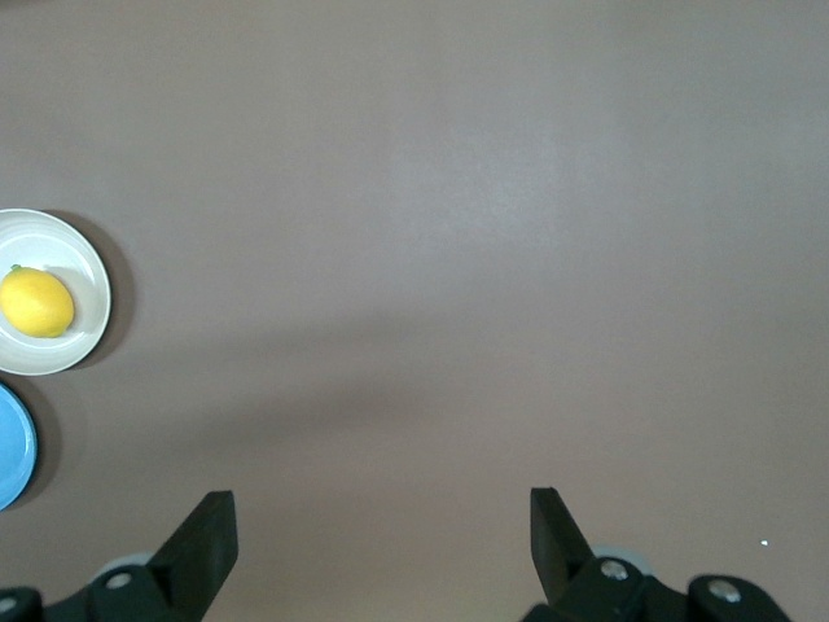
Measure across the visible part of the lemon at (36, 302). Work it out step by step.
Physical span ≈ 6.9 cm
Opposite edges: (13, 326), (59, 280)
Apparent span = √((59 − 13)² + (326 − 280)²) = 65 px
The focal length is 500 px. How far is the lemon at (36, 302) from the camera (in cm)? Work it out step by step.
Distance from the camera = focal length × physical span ÷ apparent span = 500 × 6.9 ÷ 65 = 53.1 cm
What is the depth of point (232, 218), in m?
0.601
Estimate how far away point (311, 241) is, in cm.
60.5
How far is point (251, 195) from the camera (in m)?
0.599
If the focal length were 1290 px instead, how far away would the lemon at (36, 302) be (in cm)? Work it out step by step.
Distance from the camera = focal length × physical span ÷ apparent span = 1290 × 6.9 ÷ 65 = 136.9 cm
